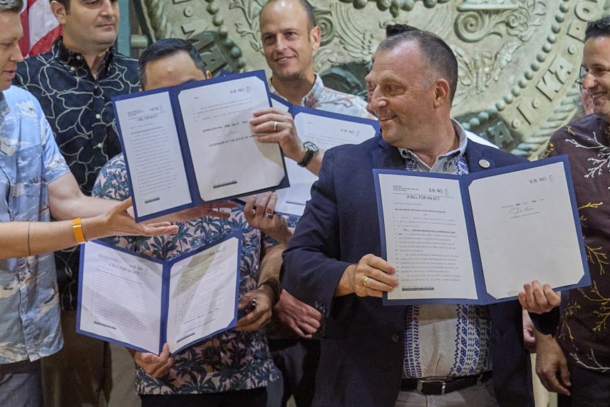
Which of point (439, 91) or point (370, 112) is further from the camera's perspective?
point (370, 112)

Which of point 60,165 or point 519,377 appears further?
point 60,165

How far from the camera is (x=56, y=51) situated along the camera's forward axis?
346 cm

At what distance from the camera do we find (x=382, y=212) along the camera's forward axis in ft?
6.94

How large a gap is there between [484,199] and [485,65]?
7.52ft

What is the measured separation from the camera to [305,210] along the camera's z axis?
242 cm

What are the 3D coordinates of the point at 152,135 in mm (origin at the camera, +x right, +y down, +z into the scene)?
(-477, -214, 2564)

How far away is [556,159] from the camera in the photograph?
217cm

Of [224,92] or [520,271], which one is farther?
[224,92]

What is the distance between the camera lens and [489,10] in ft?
14.0

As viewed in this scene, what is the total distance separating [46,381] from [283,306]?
4.05ft

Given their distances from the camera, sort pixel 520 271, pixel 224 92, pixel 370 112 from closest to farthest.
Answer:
pixel 520 271 < pixel 224 92 < pixel 370 112

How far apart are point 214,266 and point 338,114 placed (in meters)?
0.74

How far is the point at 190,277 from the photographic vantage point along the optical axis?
8.81 ft

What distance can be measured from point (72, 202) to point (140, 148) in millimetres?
596

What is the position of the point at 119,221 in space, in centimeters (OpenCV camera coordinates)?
(-60, 6, 264)

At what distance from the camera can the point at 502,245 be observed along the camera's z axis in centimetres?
219

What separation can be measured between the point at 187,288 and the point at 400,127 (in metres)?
0.88

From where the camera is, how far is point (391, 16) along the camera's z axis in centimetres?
418

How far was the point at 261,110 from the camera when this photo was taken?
263 cm

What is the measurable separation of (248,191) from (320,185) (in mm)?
338

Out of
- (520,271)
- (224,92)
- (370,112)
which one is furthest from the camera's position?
(370,112)

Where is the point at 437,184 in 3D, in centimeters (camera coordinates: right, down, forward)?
(35, -5, 217)
